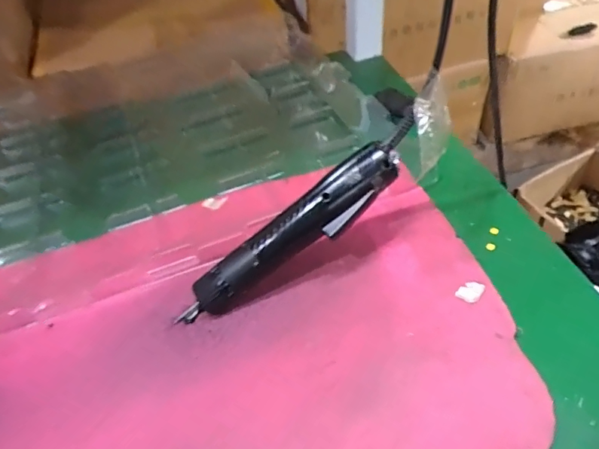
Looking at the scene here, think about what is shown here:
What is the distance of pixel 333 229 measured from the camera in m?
0.394

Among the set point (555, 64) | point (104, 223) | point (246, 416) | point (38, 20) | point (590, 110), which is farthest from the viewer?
point (590, 110)

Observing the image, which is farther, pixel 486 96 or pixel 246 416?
pixel 486 96

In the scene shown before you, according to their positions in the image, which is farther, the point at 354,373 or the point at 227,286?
the point at 227,286

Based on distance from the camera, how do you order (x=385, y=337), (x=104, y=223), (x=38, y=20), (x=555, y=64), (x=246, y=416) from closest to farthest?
(x=246, y=416) < (x=385, y=337) < (x=104, y=223) < (x=38, y=20) < (x=555, y=64)

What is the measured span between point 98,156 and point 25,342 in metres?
0.258

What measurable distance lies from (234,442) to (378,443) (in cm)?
10.0

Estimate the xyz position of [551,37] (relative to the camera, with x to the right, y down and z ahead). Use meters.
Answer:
(0.695, -0.517, 1.335)

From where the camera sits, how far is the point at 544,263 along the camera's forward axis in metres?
0.427

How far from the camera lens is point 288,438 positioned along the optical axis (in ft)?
1.094

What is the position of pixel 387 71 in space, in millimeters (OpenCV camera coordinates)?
(126, -218, 692)

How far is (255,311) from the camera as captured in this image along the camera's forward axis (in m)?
0.412

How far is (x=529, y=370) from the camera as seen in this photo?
1.162 ft

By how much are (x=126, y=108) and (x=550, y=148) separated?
1383 millimetres

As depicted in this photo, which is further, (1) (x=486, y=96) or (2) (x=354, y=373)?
(1) (x=486, y=96)

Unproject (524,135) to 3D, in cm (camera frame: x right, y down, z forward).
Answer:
(68.5, -27.1, 147.0)

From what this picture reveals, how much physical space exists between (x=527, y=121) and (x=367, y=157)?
1.238 m

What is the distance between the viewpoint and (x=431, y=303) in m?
0.400

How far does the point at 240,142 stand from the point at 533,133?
1.198m

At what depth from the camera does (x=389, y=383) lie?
35.5 cm

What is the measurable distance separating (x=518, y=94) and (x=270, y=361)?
1278 mm

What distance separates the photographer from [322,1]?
1086 millimetres

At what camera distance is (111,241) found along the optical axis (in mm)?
469
